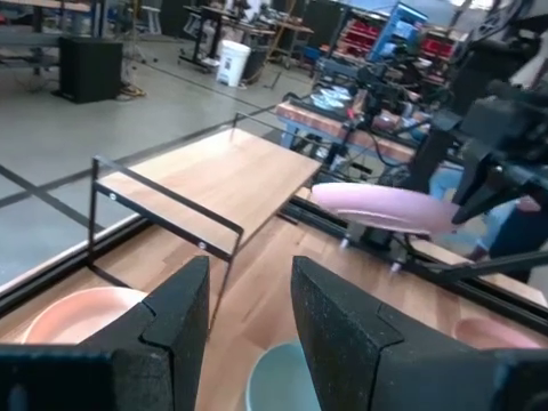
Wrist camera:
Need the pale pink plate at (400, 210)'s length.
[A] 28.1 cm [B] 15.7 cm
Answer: [B] 15.7 cm
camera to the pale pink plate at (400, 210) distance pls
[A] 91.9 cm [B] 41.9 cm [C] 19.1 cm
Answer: [B] 41.9 cm
